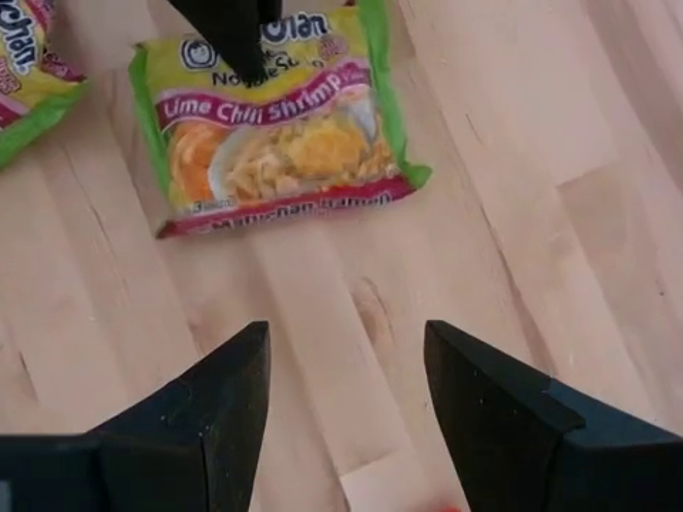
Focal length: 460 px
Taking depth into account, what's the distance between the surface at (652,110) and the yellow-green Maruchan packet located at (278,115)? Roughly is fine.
around 23 cm

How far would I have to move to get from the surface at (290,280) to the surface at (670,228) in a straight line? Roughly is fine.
around 23 cm

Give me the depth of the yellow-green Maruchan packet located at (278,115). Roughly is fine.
around 24 cm

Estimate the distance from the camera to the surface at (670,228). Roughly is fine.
around 29 cm

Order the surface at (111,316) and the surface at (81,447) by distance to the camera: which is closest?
the surface at (81,447)

